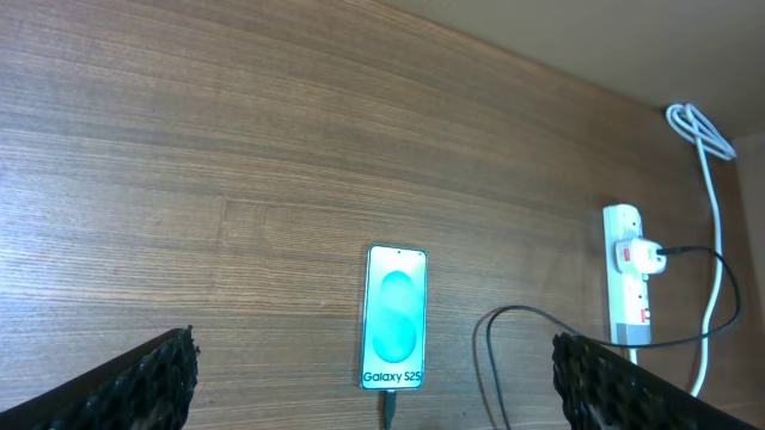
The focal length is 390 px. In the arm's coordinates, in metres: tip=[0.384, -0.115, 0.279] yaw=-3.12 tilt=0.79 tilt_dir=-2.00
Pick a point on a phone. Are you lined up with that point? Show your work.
Phone: pixel (397, 264)
Spot straight below the gripper: (252, 320)
Error right in the image ≈ 0.145 m
Error up in the image ≈ 0.058 m
Image right, in the arm's axes = (cos(yaw), sin(yaw)) = (cos(-3.12), sin(-3.12)) = (-1.000, -0.022)
Image up, in the arm's axes = (-sin(yaw), cos(yaw)) = (0.022, -1.000)
Move = error right * image right + error up * image up = 0.145 * (-1.000, -0.022) + 0.058 * (0.022, -1.000) = (-0.144, -0.061) m
Target = tip + move = (0.384, -0.115) + (-0.144, -0.061) = (0.240, -0.176) m
Length of the move = sqrt((-0.144)^2 + (-0.061)^2) = 0.156 m
Lined up (within 0.02 m)? 0.156 >= 0.02, so no
